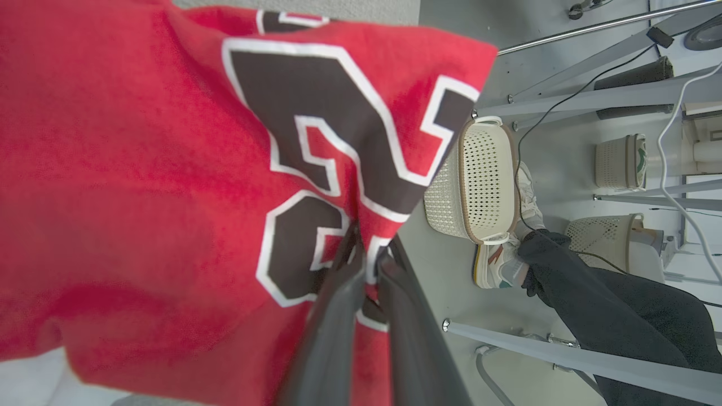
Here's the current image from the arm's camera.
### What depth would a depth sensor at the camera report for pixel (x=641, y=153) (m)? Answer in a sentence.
I'd say 1.26 meters.

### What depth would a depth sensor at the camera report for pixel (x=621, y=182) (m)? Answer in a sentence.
I'd say 1.37 meters.

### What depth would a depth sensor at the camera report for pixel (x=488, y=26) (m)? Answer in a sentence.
I'd say 1.05 meters.

